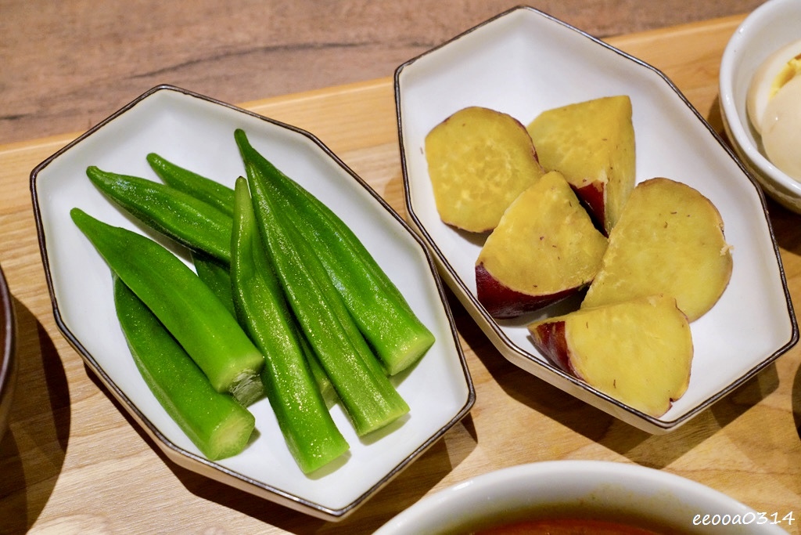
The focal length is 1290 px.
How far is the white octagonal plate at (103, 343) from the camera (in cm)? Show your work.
Opposite edges: (102, 120), (406, 469)
Physical size ≈ 15.5 cm
Apparent size = sqrt((406 - 102)^2 + (469 - 120)^2) = 463 px
Depth = focal length * physical size / apparent size = 1290 * 15.5 / 463 = 43.2 cm
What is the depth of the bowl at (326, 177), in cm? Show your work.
Opposite edges: (100, 123), (400, 473)
Physical size ≈ 15.5 cm
Apparent size = sqrt((400 - 100)^2 + (473 - 123)^2) = 461 px
Depth = focal length * physical size / apparent size = 1290 * 15.5 / 461 = 43.4 cm
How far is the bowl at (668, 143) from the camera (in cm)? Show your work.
Opposite edges: (459, 35), (727, 395)
Physical size ≈ 15.8 cm
Apparent size = sqrt((727 - 459)^2 + (395 - 35)^2) = 449 px
Depth = focal length * physical size / apparent size = 1290 * 15.8 / 449 = 45.4 cm
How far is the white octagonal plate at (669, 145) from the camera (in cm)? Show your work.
Opposite edges: (455, 37), (723, 397)
Physical size ≈ 15.7 cm
Apparent size = sqrt((723 - 455)^2 + (397 - 37)^2) = 449 px
Depth = focal length * physical size / apparent size = 1290 * 15.7 / 449 = 45.1 cm
